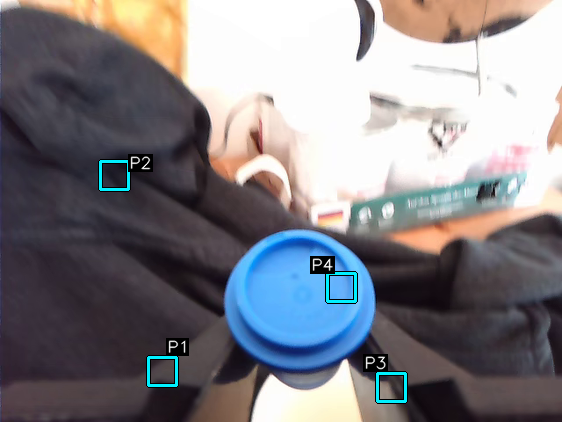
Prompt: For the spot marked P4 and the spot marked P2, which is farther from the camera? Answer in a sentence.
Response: Between the spot marked P2 and the spot marked P4, the one that lies farther from the camera is the spot marked P2.

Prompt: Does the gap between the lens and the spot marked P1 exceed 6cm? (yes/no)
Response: yes

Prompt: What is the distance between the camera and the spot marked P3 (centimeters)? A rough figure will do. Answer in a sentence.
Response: Seen from the camera, the spot marked P3 lies at a depth of 8cm.

